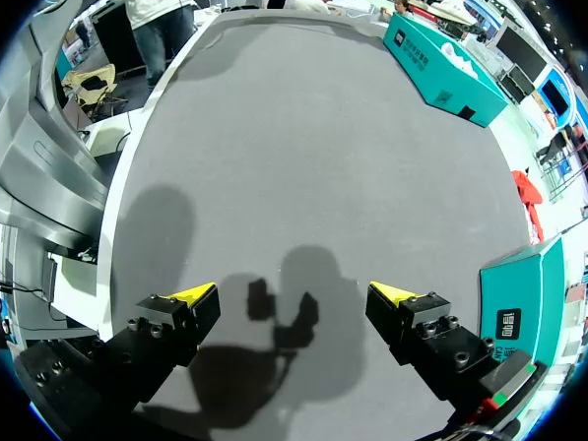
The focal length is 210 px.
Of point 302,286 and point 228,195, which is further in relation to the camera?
point 228,195

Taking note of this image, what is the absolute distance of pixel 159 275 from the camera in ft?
0.745

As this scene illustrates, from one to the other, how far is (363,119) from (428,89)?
25.0 cm

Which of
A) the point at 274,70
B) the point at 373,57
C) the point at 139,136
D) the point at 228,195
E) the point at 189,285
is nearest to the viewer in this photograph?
the point at 189,285

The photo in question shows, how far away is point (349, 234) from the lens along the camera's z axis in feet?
0.872

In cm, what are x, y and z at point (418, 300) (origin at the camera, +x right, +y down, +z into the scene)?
(5.0, 3.3, 6.9)

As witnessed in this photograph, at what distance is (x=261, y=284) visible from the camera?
0.238 m

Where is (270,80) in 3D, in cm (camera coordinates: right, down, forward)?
(-4.7, -28.0, 34.9)

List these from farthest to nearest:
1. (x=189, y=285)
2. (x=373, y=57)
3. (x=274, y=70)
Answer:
(x=373, y=57) → (x=274, y=70) → (x=189, y=285)

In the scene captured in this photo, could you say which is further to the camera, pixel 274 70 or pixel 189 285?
pixel 274 70

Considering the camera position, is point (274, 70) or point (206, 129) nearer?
point (206, 129)

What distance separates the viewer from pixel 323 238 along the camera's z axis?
0.858ft

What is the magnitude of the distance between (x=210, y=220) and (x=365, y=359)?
274 mm

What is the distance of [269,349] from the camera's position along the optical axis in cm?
21.4

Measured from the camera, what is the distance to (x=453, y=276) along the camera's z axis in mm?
259

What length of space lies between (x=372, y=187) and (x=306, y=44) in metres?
0.449

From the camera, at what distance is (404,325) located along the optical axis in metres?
0.065

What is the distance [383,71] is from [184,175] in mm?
529

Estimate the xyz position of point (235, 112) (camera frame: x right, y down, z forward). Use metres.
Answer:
(-0.099, -0.184, 0.314)

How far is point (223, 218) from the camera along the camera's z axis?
258mm

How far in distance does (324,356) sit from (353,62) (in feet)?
1.992

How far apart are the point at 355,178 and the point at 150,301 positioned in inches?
11.24

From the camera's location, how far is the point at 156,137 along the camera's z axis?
290 mm
